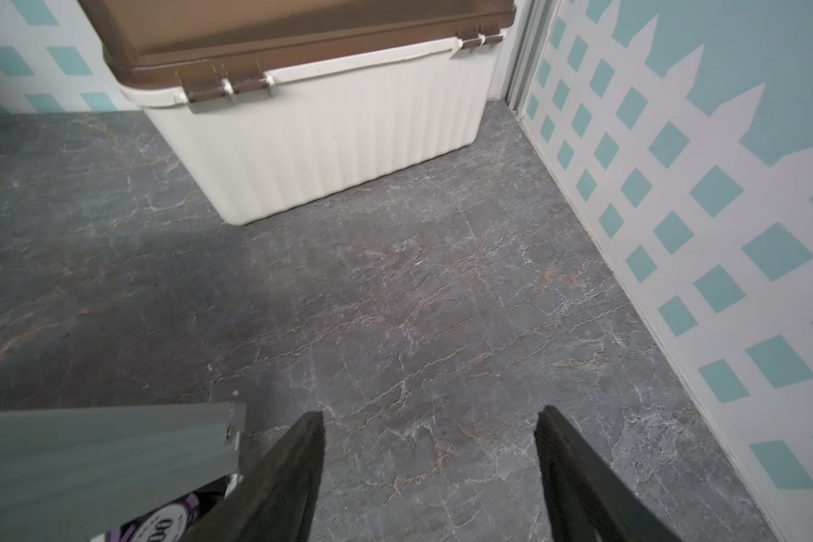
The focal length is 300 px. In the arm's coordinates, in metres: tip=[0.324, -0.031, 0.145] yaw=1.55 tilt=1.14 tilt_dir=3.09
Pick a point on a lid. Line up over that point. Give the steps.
Lid: at (173, 42)
Going straight down, the gripper lands at: (413, 482)
Error right in the image ≈ -0.164 m
Error up in the image ≈ 0.199 m
Image right, in the arm's axes = (cos(yaw), sin(yaw)) = (cos(1.55), sin(1.55)) = (0.021, 1.000)
Image up, in the arm's axes = (-sin(yaw), cos(yaw)) = (-1.000, 0.021)
Move = error right × image right + error up × image up = -0.164 × (0.021, 1.000) + 0.199 × (-1.000, 0.021) = (-0.202, -0.160) m
Goal = tip + move = (0.324, -0.031) + (-0.202, -0.160) = (0.122, -0.191) m
Length of the move = √((-0.202)² + (-0.160)²) = 0.258 m
Lined up before the move (within 0.02 m)? 0.258 ≥ 0.02, so no
